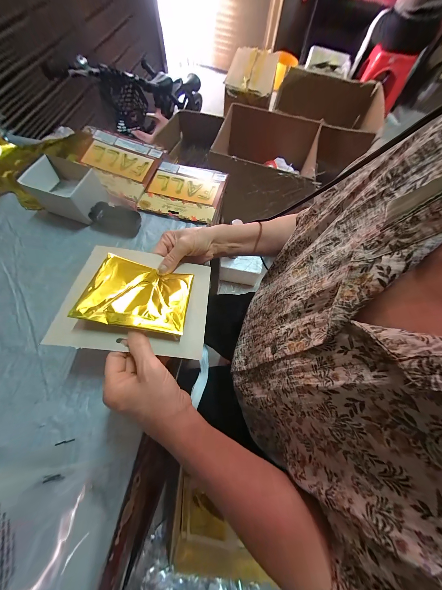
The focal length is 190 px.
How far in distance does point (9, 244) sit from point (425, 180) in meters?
0.705

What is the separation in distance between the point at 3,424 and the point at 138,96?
1.241 metres

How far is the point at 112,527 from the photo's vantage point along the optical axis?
0.825ft

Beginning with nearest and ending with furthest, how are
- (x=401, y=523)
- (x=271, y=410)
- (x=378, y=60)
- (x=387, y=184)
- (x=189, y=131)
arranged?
(x=401, y=523), (x=387, y=184), (x=271, y=410), (x=189, y=131), (x=378, y=60)

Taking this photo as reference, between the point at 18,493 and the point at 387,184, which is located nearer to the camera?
the point at 387,184

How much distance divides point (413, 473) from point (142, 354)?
247mm

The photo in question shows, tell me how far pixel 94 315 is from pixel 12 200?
48.2 cm

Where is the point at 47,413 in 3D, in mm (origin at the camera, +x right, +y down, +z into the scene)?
(-281, 192, 307)

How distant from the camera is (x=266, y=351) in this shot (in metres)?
0.282

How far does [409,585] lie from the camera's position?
0.404ft

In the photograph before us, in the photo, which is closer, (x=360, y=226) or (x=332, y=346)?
(x=332, y=346)

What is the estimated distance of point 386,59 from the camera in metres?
1.575

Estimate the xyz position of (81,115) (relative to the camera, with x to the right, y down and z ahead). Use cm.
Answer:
(-62.9, -81.2, 85.5)

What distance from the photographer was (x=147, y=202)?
46.2cm

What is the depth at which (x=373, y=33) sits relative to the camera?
1554 millimetres

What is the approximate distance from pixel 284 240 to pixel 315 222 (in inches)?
3.52

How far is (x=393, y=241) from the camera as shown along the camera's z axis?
0.160 metres

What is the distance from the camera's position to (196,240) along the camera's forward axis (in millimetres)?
320

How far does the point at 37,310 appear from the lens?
373 mm

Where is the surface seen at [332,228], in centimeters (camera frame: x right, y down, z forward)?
(14.7, -8.7, 24.9)

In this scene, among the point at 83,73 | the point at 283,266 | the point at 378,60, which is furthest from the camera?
the point at 378,60

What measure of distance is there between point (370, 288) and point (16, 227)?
2.211 ft

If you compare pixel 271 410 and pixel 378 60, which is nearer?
pixel 271 410
